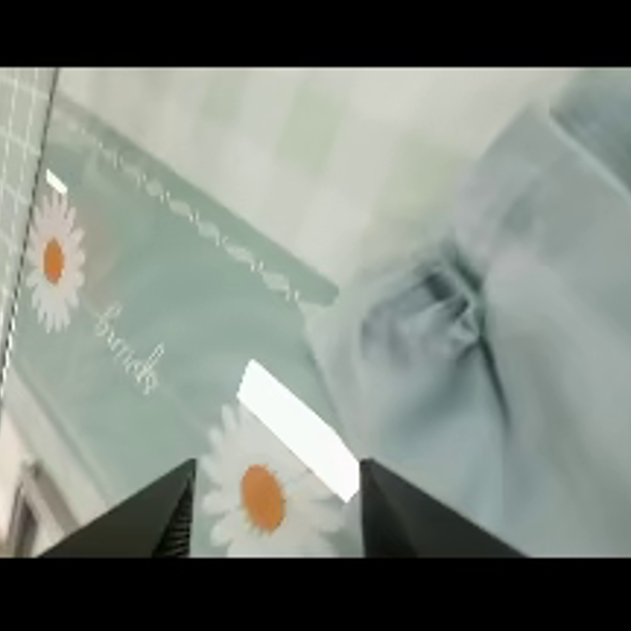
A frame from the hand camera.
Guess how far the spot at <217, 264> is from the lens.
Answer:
about 42.3 cm
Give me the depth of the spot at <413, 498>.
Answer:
about 16.5 cm
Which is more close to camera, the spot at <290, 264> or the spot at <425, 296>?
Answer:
the spot at <425, 296>
